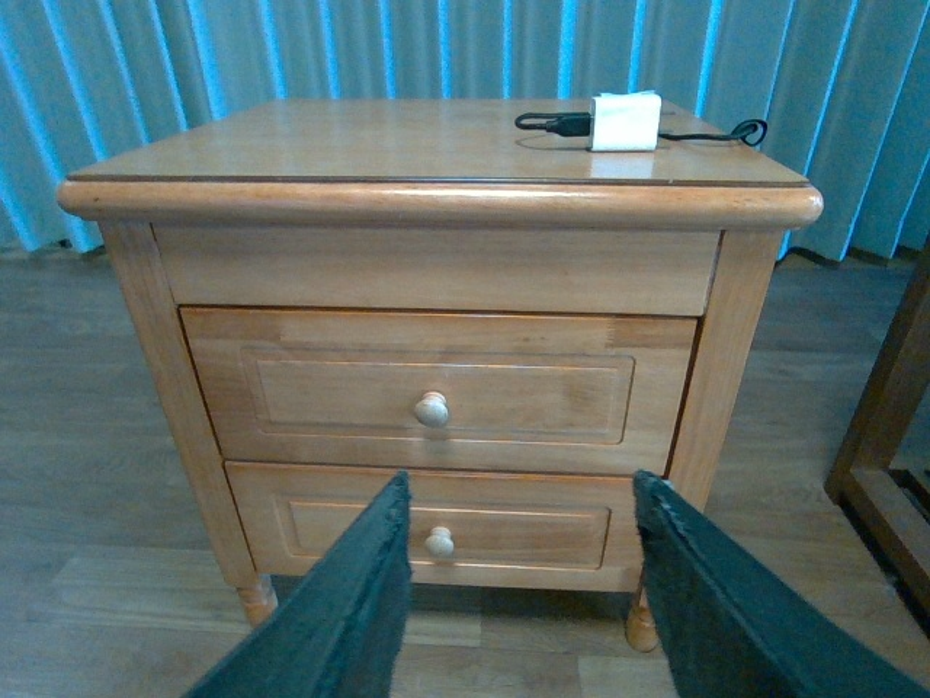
**Question:** If the robot turns its camera a little to the right, does the white charger block seen at (625,119) move toward the middle of the view?
**Answer:** yes

**Question:** To decrease the gap between the white charger block seen at (625,119) and the dresser by moving only the white charger block seen at (625,119), do I sweep it right or left in the image?
**Answer:** left

**Question:** Suppose a drawer is sized exactly for the white charger block seen at (625,119). Could the pulled-out drawer seen at (538,393) go in it?
**Answer:** no

